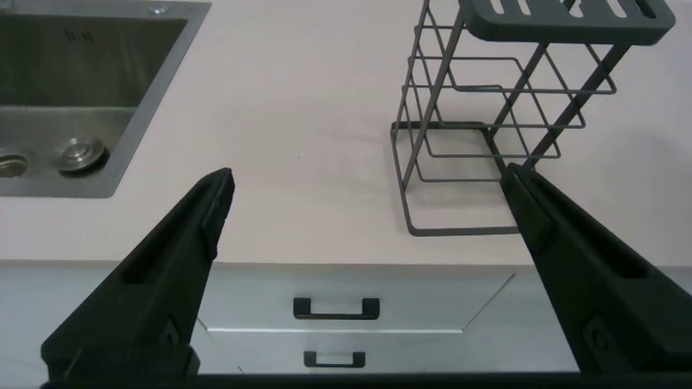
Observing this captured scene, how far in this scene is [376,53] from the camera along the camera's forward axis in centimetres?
56.9

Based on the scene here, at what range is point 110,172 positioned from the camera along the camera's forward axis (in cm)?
39.5

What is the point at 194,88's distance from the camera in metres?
0.496

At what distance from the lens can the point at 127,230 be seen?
0.350 meters

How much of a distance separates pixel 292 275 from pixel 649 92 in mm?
610

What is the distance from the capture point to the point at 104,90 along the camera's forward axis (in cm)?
70.9

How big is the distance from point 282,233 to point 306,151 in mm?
116

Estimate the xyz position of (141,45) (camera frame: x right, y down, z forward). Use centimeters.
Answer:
(-37.9, -28.3, 65.0)

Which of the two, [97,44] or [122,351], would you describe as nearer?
[122,351]

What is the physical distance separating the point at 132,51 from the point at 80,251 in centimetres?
48.5

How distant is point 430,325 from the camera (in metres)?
0.506

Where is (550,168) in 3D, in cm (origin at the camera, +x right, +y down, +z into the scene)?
(24.9, -3.5, 42.0)

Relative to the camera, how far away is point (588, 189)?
40.0 cm

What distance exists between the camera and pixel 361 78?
1.710 feet

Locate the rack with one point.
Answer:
(492, 119)

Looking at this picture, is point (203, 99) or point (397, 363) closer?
point (203, 99)

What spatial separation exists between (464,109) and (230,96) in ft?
1.062

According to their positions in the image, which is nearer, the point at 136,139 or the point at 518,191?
the point at 518,191
